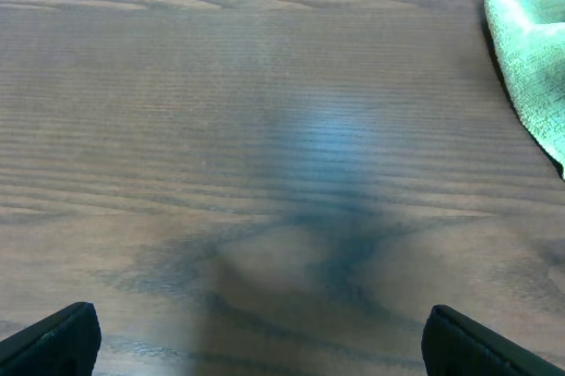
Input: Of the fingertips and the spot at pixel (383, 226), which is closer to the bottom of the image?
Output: the fingertips
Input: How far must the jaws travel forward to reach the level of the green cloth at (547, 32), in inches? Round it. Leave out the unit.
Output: 8
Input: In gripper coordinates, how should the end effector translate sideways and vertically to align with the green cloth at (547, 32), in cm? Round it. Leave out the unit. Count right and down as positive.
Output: (21, -7)
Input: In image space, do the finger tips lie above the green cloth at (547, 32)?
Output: no
